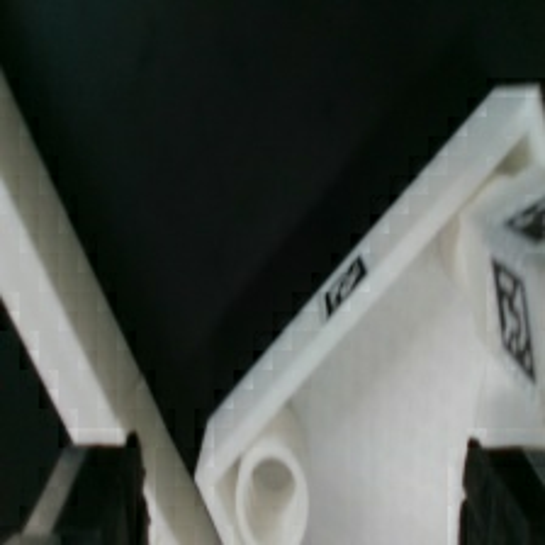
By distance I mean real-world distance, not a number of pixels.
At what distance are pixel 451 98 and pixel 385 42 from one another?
33 millimetres

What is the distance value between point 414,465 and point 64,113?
198 millimetres

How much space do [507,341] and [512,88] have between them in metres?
0.08

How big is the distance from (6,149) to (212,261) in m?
0.09

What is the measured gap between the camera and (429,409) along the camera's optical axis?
0.19 meters

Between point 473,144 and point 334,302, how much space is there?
0.07m

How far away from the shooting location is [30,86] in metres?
0.18

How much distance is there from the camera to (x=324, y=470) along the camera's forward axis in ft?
0.66

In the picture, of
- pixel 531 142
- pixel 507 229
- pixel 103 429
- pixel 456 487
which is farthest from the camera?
pixel 456 487

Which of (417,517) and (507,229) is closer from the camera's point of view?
(507,229)

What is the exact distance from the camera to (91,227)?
189 mm

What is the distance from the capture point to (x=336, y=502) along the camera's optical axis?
0.20m

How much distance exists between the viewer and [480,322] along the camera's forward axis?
0.15 m

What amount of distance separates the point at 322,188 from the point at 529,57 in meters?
0.10

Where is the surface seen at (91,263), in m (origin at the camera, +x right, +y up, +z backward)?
(-0.092, 0.001, -0.192)

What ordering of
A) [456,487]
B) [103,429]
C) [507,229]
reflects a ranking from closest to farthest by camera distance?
[507,229] → [103,429] → [456,487]

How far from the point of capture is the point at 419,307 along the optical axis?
187mm

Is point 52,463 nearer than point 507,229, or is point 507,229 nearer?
point 507,229

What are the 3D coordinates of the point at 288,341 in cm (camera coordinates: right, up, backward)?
(0.6, -2.0, -18.2)

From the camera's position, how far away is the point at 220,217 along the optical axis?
7.35 inches

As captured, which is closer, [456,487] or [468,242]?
[468,242]

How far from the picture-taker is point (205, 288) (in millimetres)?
191

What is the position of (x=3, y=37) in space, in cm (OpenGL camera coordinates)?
(-12.7, 6.1, -17.9)
